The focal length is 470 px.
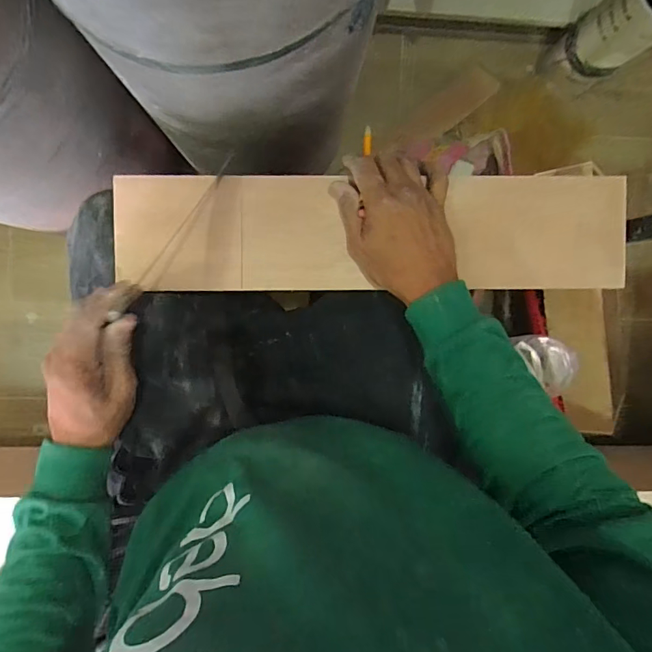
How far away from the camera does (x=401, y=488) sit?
1.191 ft

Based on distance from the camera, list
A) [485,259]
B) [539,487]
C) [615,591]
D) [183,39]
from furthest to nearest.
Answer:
1. [485,259]
2. [539,487]
3. [183,39]
4. [615,591]

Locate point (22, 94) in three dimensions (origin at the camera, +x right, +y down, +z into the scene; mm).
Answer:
(-293, -224, 452)

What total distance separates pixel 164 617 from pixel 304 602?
0.08 m

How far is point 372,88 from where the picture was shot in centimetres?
103.4

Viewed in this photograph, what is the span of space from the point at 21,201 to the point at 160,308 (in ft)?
0.88

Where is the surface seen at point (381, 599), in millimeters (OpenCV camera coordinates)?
(31, 151, 258)

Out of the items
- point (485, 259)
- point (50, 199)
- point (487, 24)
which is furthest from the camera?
point (487, 24)

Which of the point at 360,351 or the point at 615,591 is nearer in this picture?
the point at 615,591

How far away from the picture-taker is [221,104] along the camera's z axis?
451 millimetres

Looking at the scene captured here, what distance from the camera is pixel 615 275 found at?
0.50 meters

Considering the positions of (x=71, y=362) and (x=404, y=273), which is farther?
(x=404, y=273)

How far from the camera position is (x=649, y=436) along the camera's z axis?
1181 mm

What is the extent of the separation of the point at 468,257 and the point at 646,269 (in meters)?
0.83

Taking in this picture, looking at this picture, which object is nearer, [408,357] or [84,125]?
[408,357]

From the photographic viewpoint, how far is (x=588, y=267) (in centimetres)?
50.1

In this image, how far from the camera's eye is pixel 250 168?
0.79 metres

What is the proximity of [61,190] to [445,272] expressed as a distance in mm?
516

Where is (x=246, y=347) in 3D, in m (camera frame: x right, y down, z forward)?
(-0.092, 0.025, 0.546)

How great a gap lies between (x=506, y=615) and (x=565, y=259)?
0.37m

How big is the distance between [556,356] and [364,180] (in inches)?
18.74

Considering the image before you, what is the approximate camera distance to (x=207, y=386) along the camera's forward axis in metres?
0.51

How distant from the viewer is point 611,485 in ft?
1.21
